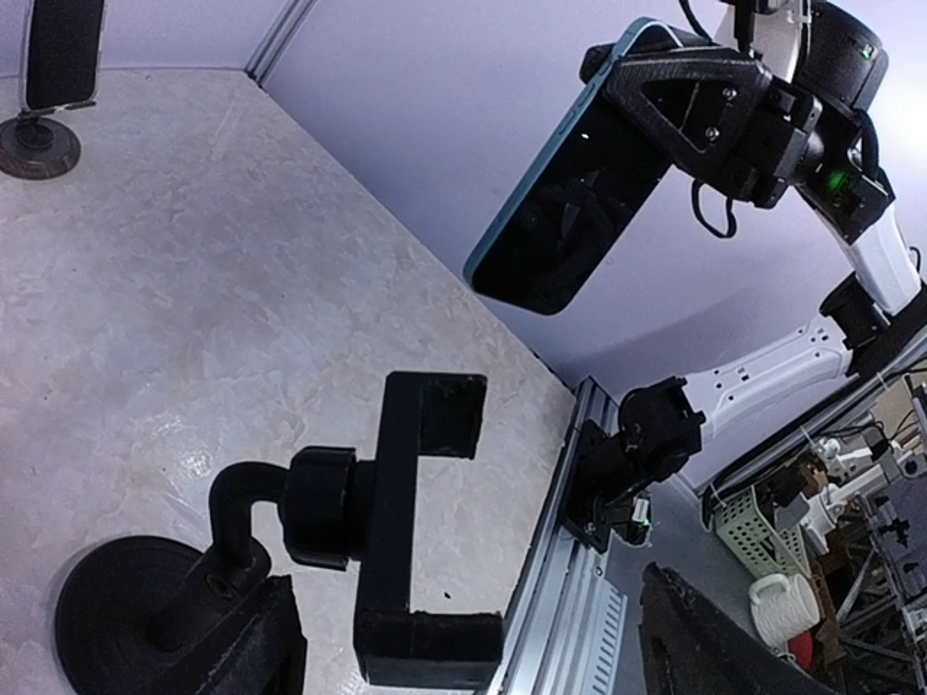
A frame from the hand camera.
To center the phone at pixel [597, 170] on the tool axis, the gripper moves 0.06 m to the right and 0.07 m up.
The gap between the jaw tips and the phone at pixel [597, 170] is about 0.18 m.
